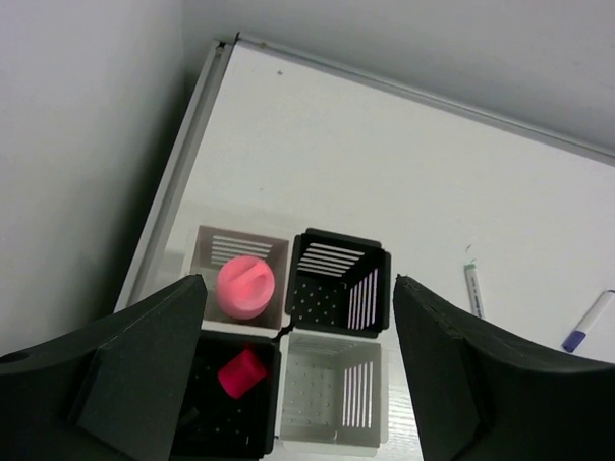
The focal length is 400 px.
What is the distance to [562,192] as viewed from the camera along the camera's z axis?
580mm

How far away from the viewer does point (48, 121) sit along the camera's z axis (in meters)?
0.321

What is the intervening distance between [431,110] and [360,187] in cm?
18.9

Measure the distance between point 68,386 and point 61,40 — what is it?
1.095 ft

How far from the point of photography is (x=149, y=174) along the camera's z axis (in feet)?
2.038

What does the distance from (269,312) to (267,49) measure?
418 millimetres

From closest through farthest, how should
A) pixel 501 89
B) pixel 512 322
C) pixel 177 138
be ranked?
1. pixel 512 322
2. pixel 177 138
3. pixel 501 89

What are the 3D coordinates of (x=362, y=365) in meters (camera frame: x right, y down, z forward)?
(0.048, 0.117, 0.340)

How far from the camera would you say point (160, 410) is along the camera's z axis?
0.360 feet

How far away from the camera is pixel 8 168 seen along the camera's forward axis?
28.5 centimetres

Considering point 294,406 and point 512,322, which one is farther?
point 512,322

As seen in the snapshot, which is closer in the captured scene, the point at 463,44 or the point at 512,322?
the point at 512,322

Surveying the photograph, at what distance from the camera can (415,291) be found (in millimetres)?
122

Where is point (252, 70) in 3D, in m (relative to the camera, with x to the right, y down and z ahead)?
(-0.074, -0.213, 0.534)

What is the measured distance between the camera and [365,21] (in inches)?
22.02

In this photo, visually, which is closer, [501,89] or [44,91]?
[44,91]

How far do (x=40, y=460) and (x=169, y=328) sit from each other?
0.052 metres

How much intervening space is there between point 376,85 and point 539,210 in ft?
0.966

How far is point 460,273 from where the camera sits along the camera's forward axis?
0.482 m

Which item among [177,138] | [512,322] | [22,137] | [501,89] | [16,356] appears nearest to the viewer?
[16,356]

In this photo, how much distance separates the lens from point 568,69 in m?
0.575

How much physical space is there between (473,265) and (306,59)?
1.232ft

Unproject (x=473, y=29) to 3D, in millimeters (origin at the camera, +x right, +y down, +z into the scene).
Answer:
(229, -278, 545)
